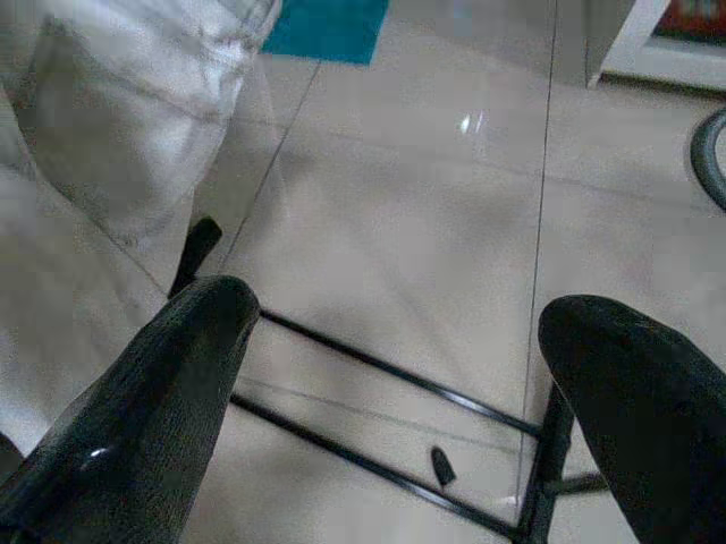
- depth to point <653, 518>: 2.8 inches
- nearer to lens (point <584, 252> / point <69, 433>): point <69, 433>
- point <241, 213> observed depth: 34.9 inches
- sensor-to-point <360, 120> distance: 39.2 inches
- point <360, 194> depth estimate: 35.7 inches
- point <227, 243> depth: 33.8 inches
